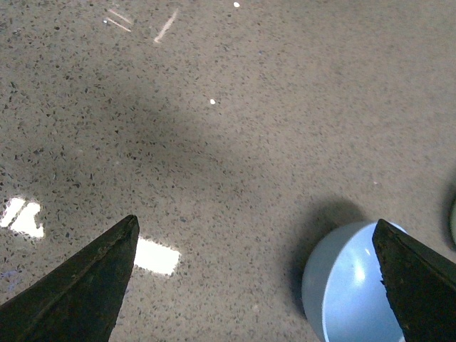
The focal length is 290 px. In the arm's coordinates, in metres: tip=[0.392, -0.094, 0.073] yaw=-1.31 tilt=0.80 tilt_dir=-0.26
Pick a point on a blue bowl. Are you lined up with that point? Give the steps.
Blue bowl: at (349, 292)
Going straight down, the gripper lands at: (160, 220)
Gap right in the image ≈ 0.203 m
Gap up in the image ≈ -0.073 m
Image right, in the arm's axes = (cos(yaw), sin(yaw)) = (cos(-1.31), sin(-1.31)) = (0.258, -0.966)
Image up, in the arm's axes = (-sin(yaw), cos(yaw)) = (0.966, 0.258)
Move = gap right * image right + gap up * image up = 0.203 * (0.258, -0.966) + (-0.073) * (0.966, 0.258) = (-0.018, -0.215) m
New position = tip + move = (0.392, -0.094) + (-0.018, -0.215) = (0.374, -0.309) m
Length of the move = sqrt((-0.018)^2 + (-0.215)^2) = 0.216 m
Lined up (within 0.02 m)? 0.216 >= 0.02, so no
